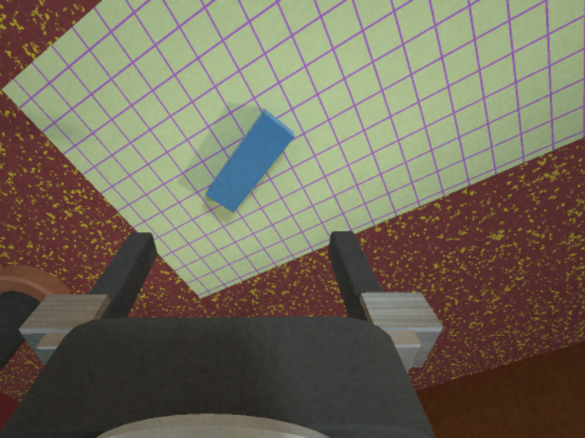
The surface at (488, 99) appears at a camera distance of 236 millimetres.
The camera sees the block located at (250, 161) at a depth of 224 millimetres.
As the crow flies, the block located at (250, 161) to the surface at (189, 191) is 72 millimetres.
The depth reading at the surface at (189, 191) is 252 millimetres.
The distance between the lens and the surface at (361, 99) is 226 millimetres.
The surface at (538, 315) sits 379 millimetres from the camera.
